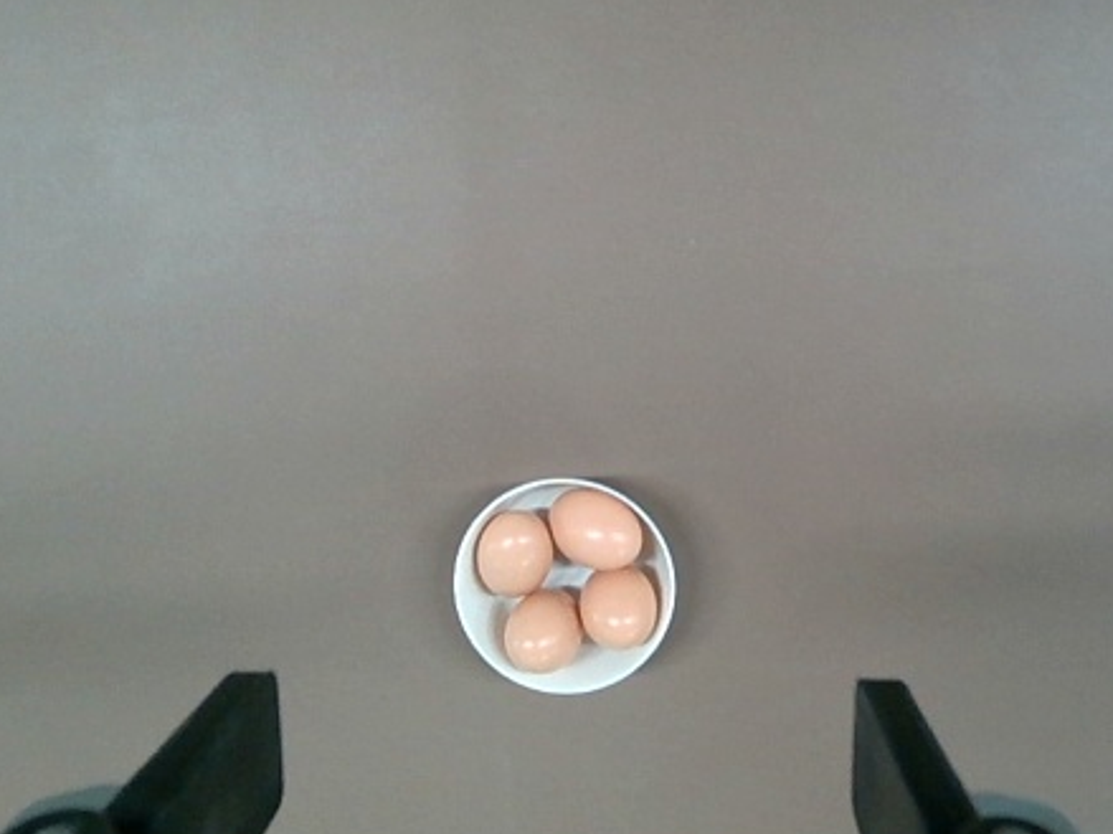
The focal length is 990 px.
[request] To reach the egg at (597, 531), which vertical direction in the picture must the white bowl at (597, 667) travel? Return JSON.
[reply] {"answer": "up"}
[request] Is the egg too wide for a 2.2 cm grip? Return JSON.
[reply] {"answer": true}
